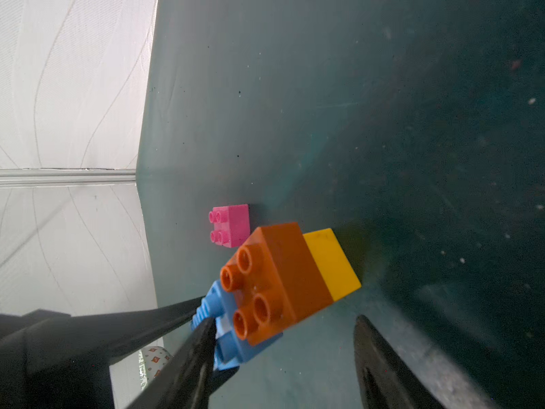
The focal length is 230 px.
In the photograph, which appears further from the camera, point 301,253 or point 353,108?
point 353,108

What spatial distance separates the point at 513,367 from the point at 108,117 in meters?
0.766

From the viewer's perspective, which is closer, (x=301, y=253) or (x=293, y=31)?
(x=301, y=253)

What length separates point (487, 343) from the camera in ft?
0.255

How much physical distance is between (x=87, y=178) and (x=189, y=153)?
1.944 ft

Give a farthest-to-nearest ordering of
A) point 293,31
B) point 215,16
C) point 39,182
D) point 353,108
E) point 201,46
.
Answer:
point 39,182, point 201,46, point 215,16, point 293,31, point 353,108

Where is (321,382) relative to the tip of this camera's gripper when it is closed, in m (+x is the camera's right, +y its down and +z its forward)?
(0.027, 0.053, 0.046)

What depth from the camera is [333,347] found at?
13.3 cm

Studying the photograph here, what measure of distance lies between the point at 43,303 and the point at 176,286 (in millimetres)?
435

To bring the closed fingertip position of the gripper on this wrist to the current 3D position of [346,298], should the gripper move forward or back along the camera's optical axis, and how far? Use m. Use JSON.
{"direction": "forward", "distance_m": 0.027}

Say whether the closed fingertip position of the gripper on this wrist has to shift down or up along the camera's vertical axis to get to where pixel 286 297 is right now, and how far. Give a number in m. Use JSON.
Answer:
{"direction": "up", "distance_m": 0.021}

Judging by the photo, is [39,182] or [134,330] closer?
[134,330]

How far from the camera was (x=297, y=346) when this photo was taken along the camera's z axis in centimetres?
15.7

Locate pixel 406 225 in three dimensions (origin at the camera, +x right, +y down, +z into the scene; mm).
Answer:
(57, 8, 97)

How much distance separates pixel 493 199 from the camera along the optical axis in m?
0.074

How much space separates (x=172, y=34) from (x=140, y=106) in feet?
1.009

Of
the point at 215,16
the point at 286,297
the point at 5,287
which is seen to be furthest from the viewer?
the point at 5,287

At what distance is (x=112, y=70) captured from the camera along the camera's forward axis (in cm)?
50.7

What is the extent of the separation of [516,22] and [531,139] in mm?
34

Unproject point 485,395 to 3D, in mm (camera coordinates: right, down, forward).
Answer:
(75, 62, 79)

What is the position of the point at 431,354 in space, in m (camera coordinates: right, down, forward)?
(0.064, 0.057, 0.092)

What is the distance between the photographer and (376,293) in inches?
4.31

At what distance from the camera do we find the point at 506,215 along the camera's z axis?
0.236ft

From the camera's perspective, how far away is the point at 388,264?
0.340 ft

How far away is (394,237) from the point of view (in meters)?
0.101

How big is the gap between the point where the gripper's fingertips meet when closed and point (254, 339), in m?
0.015
